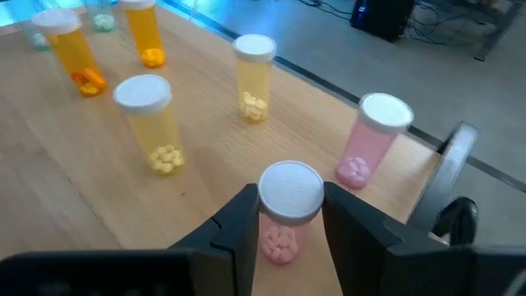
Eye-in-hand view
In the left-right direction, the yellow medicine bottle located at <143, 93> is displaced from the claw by 7.4cm left.
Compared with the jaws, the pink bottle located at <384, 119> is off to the right.
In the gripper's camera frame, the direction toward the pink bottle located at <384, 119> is up.
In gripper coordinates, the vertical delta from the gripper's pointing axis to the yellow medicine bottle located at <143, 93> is 3.4cm up.
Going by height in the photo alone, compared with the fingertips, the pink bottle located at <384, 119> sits higher.
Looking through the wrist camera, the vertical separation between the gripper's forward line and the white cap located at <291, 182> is 0.8cm up.
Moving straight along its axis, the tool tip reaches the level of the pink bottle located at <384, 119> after 3.3cm.
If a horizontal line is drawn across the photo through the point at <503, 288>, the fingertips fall above it.
